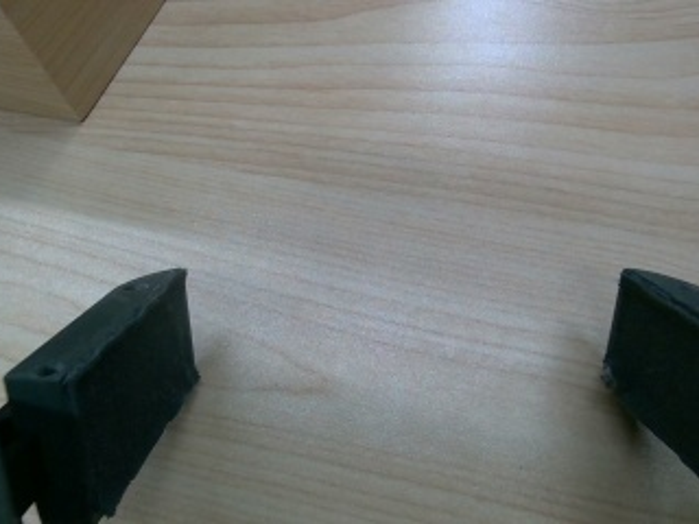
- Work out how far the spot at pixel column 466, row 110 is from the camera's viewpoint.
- 13.6 cm.
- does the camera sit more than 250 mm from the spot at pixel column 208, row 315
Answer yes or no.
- No.
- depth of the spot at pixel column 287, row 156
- 12.9 cm.
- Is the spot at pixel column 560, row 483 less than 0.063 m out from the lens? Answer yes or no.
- No.
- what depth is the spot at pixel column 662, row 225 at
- 11.6 cm.
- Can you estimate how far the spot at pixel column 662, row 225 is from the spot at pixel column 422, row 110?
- 7.0 cm.
